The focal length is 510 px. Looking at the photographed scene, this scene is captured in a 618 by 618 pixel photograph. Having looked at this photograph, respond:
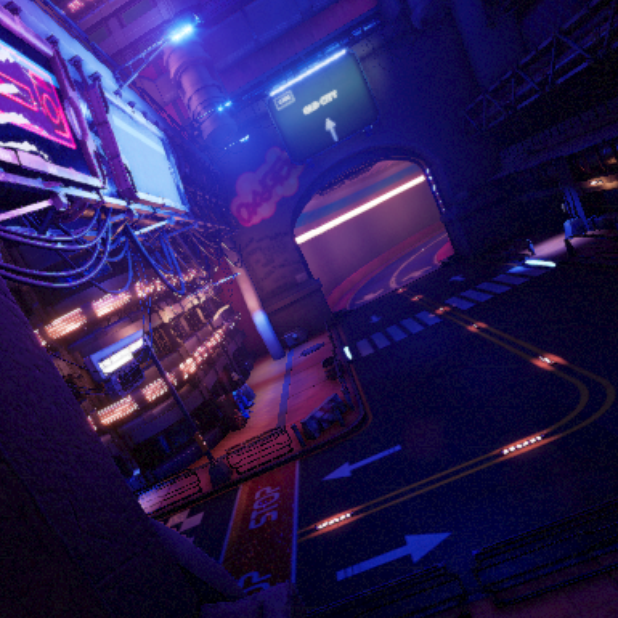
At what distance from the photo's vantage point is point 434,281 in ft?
145

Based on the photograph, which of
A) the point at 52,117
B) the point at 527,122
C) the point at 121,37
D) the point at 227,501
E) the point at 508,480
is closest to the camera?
the point at 52,117

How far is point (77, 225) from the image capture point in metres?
17.8

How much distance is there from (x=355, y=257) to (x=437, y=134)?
27.9 metres

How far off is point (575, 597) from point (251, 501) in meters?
12.1

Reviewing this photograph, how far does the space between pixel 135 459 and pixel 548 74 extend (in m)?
28.9

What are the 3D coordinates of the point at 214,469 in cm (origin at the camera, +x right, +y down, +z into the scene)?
(-404, 686, 2074)

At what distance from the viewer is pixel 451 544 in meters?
11.3

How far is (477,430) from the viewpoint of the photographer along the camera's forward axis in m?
16.0

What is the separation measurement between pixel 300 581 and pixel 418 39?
41957 millimetres

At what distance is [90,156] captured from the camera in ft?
39.9

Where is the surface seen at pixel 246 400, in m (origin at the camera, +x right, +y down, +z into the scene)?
(-4.00, 5.89, 31.65)

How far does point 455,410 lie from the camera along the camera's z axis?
18237 millimetres

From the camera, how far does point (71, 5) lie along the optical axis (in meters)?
51.3

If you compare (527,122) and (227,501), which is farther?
(527,122)

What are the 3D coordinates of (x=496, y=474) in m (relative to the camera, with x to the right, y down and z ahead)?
(4.86, 4.37, 13.30)

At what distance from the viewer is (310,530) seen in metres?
14.4

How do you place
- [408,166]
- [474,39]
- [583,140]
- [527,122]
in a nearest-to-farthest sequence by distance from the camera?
[583,140]
[527,122]
[474,39]
[408,166]

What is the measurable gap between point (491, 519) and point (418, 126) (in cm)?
3778

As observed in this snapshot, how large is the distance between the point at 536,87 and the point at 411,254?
40168 mm

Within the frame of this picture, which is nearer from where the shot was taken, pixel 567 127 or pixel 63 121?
pixel 63 121

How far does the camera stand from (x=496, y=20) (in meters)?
41.2

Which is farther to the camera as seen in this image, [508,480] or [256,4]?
[256,4]
